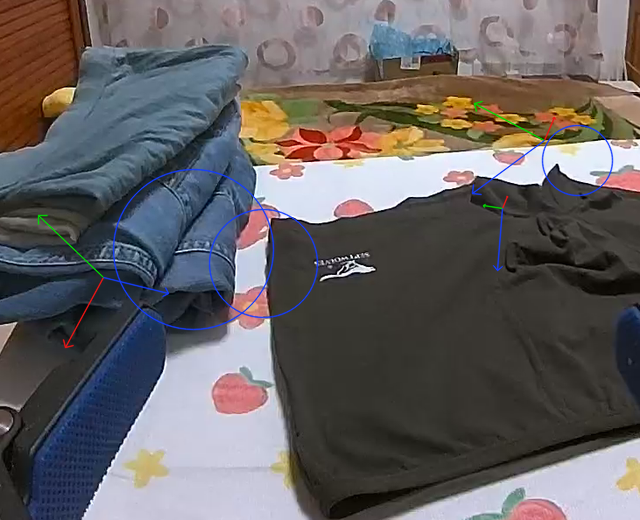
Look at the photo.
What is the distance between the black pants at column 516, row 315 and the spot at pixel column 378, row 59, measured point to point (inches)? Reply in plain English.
About 71.3 in apart.

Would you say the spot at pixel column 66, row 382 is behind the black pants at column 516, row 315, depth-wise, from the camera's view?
no

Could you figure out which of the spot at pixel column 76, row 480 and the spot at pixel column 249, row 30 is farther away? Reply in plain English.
The spot at pixel column 249, row 30 is farther.

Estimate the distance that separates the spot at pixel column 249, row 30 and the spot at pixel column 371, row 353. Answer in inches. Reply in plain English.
Roughly 77.5 in in a straight line.

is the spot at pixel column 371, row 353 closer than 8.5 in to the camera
no

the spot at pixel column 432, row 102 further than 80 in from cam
no

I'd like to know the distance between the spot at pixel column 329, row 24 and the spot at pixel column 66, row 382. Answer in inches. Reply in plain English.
About 83.4 in apart.

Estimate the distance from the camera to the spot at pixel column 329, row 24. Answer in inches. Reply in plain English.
The spot at pixel column 329, row 24 sits about 78.2 in away.

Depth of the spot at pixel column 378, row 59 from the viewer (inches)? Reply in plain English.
The camera is 76.6 in from the spot at pixel column 378, row 59.

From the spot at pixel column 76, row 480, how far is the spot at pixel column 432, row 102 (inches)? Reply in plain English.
That's roughly 55.1 in.

